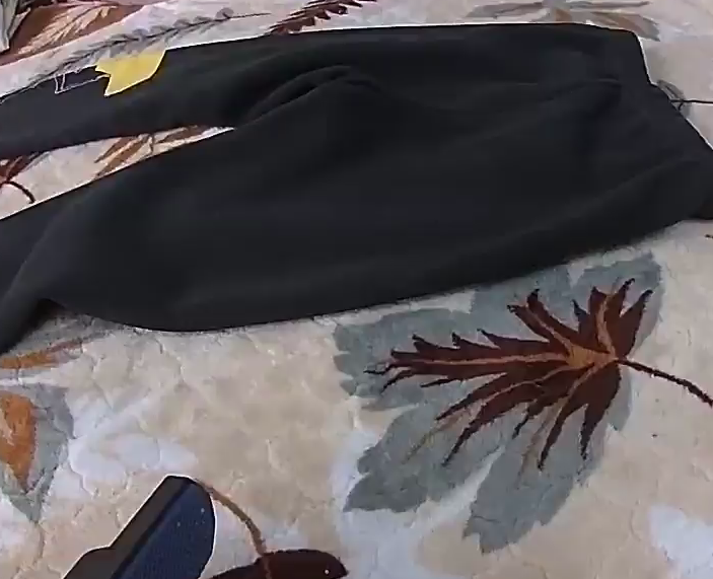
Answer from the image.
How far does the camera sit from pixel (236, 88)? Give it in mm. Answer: 383 millimetres
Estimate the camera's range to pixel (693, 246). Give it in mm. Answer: 277 millimetres
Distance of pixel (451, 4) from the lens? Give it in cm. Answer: 50.9 centimetres
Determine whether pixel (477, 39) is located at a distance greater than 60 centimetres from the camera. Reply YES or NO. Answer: NO
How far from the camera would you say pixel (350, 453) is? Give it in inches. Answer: 8.8 inches
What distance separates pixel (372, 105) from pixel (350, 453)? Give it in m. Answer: 0.205 metres
